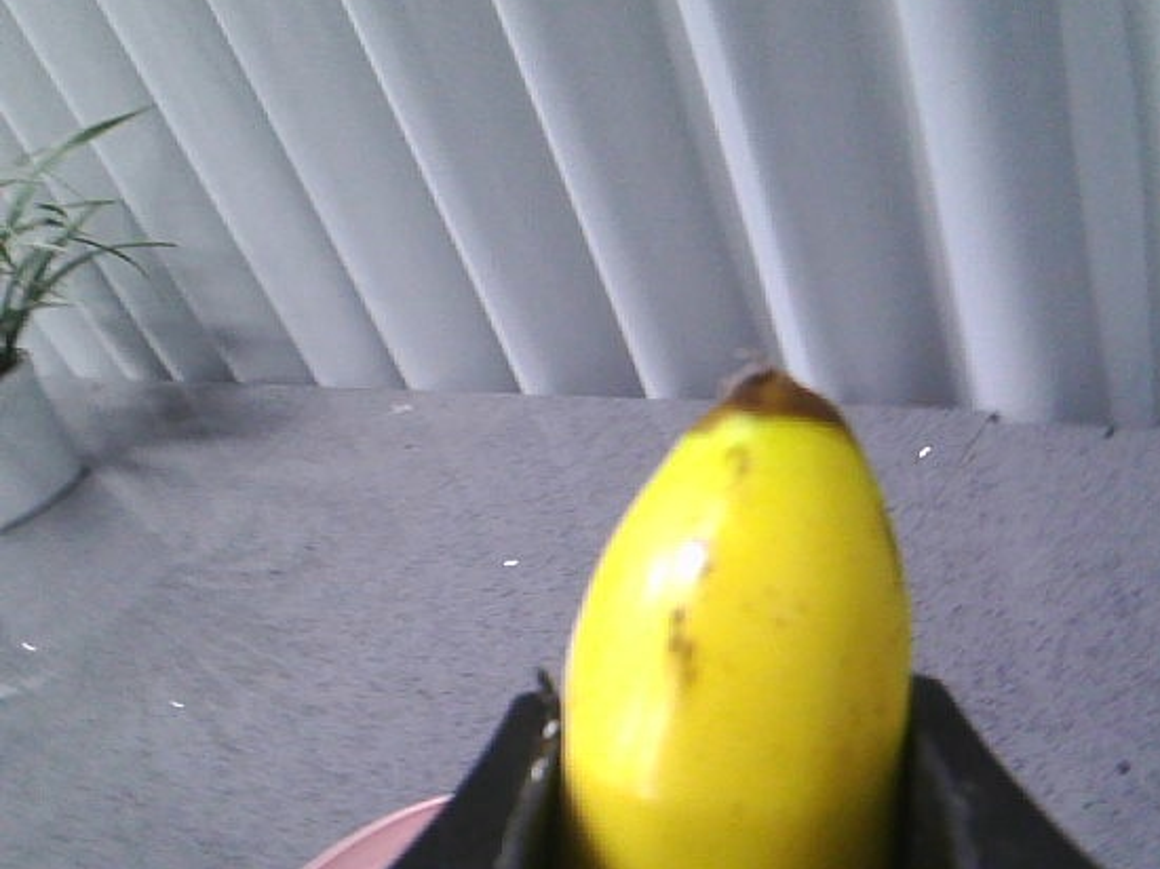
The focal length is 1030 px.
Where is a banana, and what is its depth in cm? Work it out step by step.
Position in the image: (739, 678)
Opposite edges: (566, 681), (907, 702)
Span in pixels = sqrt((907 - 566)**2 + (702 - 681)**2) = 342 px
True span ~ 3.1 cm
Depth = focal length * true span / span in pixels = 1030 * 3.1 / 342 = 9.3 cm
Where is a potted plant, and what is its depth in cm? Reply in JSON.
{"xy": [49, 241], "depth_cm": 109.9}
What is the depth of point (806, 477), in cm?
9.3
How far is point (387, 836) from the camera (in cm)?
45.8
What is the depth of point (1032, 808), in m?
0.082
